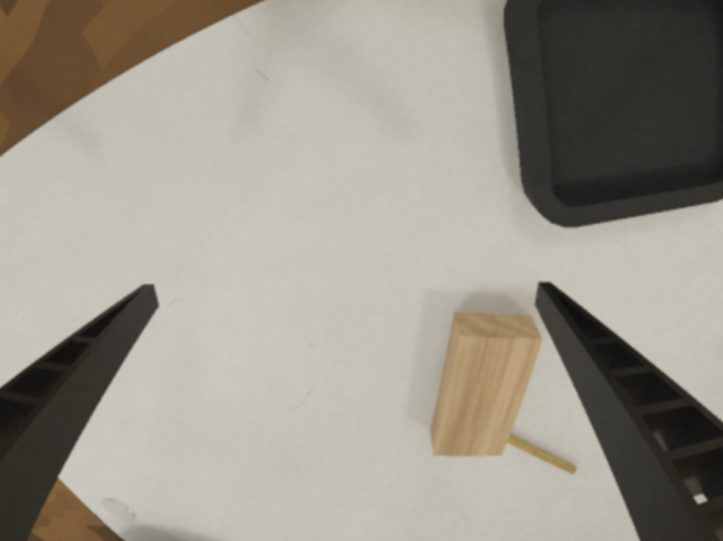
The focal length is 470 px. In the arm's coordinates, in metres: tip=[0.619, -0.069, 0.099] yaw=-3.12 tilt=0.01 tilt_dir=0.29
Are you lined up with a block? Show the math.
Block: at (483, 382)
Where the gripper would land: (351, 228)
Offset right in the picture ≈ 0.048 m
Offset up in the picture ≈ -0.057 m
Picture right, in the arm's axes = (cos(yaw), sin(yaw)) = (cos(-3.12), sin(-3.12)) = (-1.000, -0.022)
Picture up, in the arm's axes = (-sin(yaw), cos(yaw)) = (0.022, -1.000)
Move = offset right × picture right + offset up × picture up = 0.048 × (-1.000, -0.022) + (-0.057) × (0.022, -1.000) = (-0.049, 0.056) m
New position = tip + move = (0.619, -0.069) + (-0.049, 0.056) = (0.570, -0.013) m
Distance to move = √((-0.049)² + 0.056²) = 0.074 m
Lined up (within 0.02 m)? 0.074 ≥ 0.02, so no
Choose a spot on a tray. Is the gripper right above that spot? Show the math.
Tray: at (629, 90)
Where the gripper would land: (351, 228)
Offset right in the picture ≈ 0.094 m
Offset up in the picture ≈ 0.051 m
Picture right, in the arm's axes = (cos(yaw), sin(yaw)) = (cos(-3.12), sin(-3.12)) = (-1.000, -0.022)
Picture up, in the arm's axes = (-sin(yaw), cos(yaw)) = (0.022, -1.000)
Move = offset right × picture right + offset up × picture up = 0.094 × (-1.000, -0.022) + 0.051 × (0.022, -1.000) = (-0.093, -0.053) m
New position = tip + move = (0.619, -0.069) + (-0.093, -0.053) = (0.526, -0.122) m
Distance to move = √((-0.093)² + (-0.053)²) = 0.107 m
Lined up (within 0.02 m)? 0.107 ≥ 0.02, so no
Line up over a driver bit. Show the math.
Driver bit: at (540, 455)
Where the gripper would land: (351, 228)
Offset right in the picture ≈ 0.086 m
Offset up in the picture ≈ -0.119 m
Picture right, in the arm's axes = (cos(yaw), sin(yaw)) = (cos(-3.12), sin(-3.12)) = (-1.000, -0.022)
Picture up, in the arm's axes = (-sin(yaw), cos(yaw)) = (0.022, -1.000)
Move = offset right × picture right + offset up × picture up = 0.086 × (-1.000, -0.022) + (-0.119) × (0.022, -1.000) = (-0.089, 0.117) m
New position = tip + move = (0.619, -0.069) + (-0.089, 0.117) = (0.530, 0.048) m
Distance to move = √((-0.089)² + 0.117²) = 0.147 m
Lined up already (within 0.02 m)? 0.147 ≥ 0.02, so no
